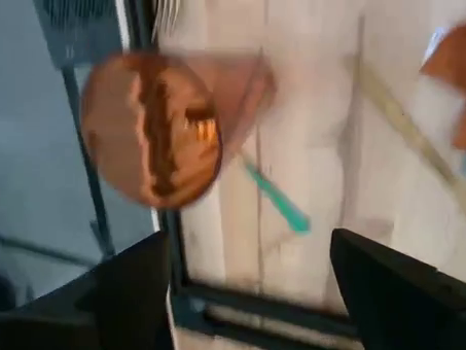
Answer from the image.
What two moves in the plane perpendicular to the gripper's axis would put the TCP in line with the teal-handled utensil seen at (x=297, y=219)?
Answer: right 2.5 in; down 3.6 in
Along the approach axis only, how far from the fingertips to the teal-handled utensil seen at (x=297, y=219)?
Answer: ~8.3 in
